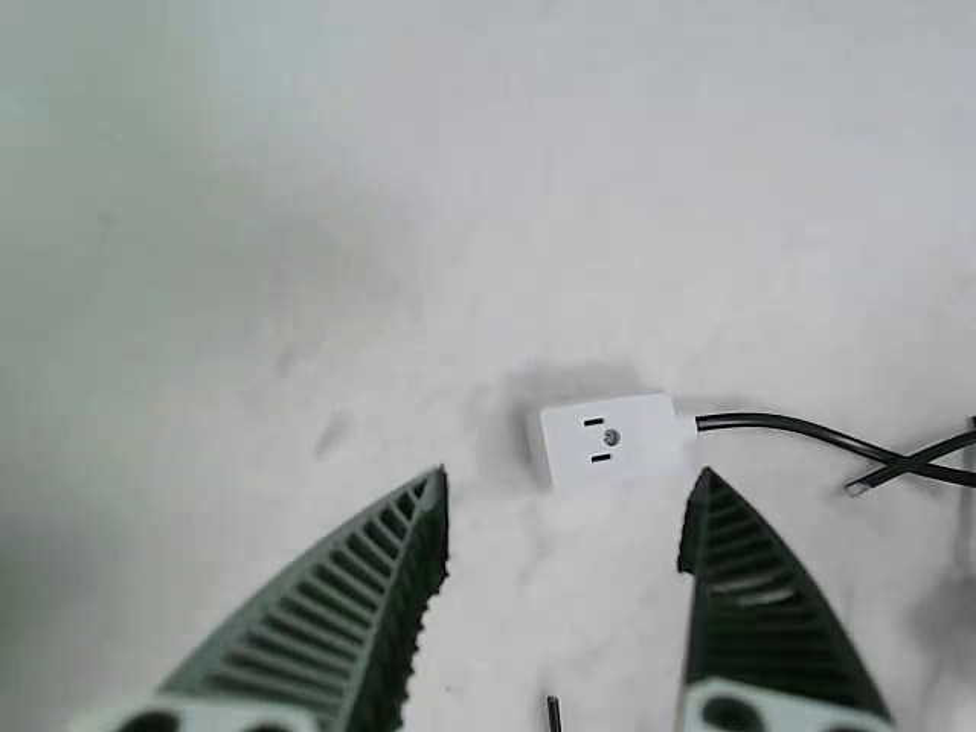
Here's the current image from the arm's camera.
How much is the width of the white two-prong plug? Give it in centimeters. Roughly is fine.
That'd be about 3 centimetres.
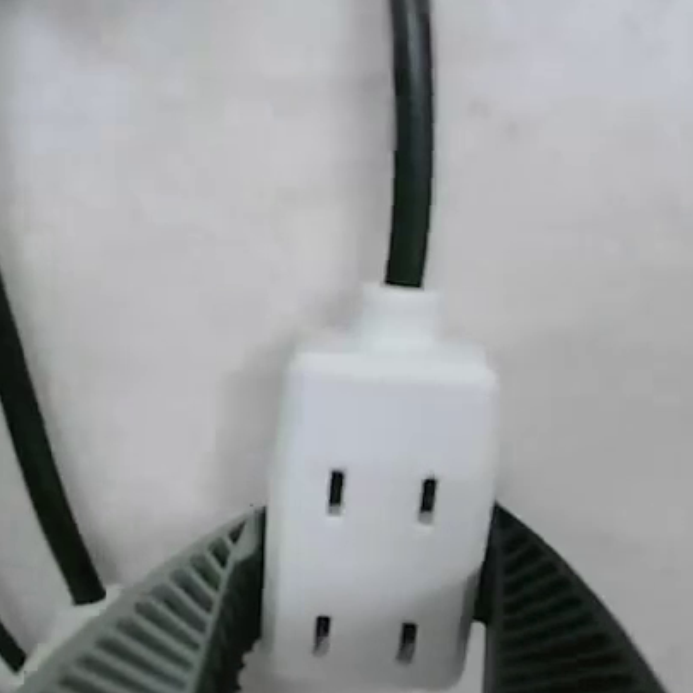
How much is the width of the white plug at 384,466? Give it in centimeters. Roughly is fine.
That'd be about 3 centimetres.
